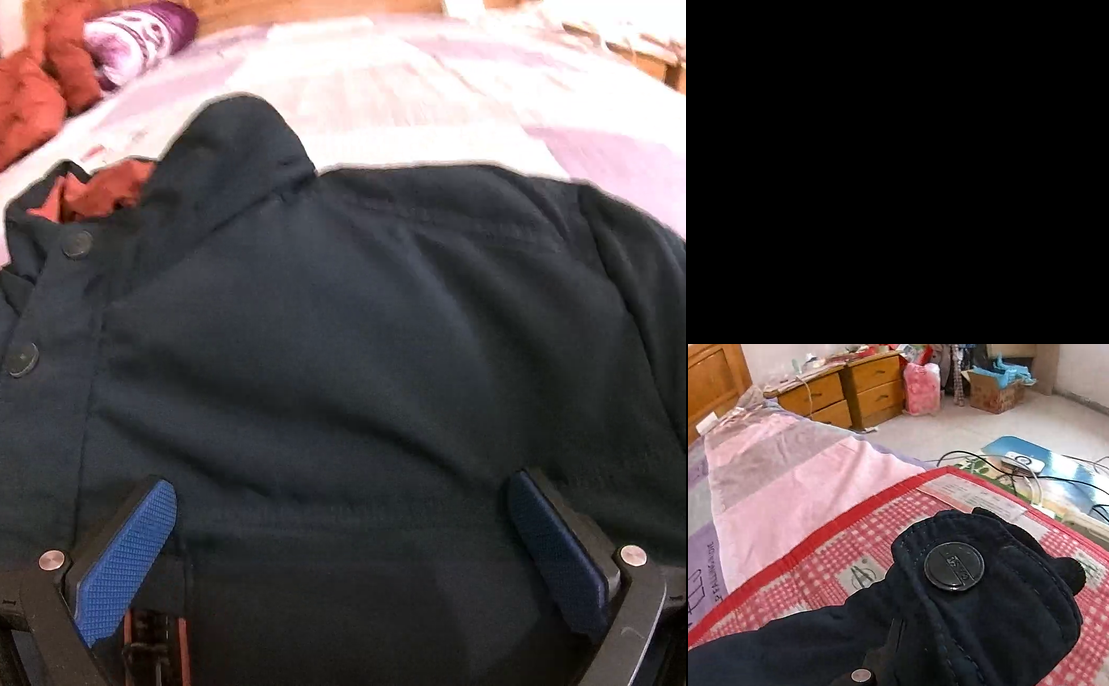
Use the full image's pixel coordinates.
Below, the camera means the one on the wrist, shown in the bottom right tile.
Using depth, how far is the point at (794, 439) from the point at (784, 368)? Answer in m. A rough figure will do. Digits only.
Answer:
1.2
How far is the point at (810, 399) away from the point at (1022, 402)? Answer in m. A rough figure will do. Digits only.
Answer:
1.8
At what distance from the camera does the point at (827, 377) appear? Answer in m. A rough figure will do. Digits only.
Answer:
1.3
